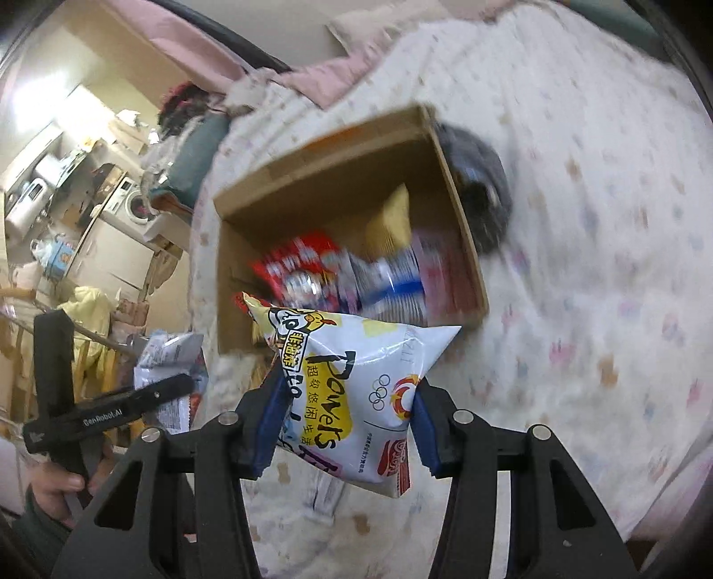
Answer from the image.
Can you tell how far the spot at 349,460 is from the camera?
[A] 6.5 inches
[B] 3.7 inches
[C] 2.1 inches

B

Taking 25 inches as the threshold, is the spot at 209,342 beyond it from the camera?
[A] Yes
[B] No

B

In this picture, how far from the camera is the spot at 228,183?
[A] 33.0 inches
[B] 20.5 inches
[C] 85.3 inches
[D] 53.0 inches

B

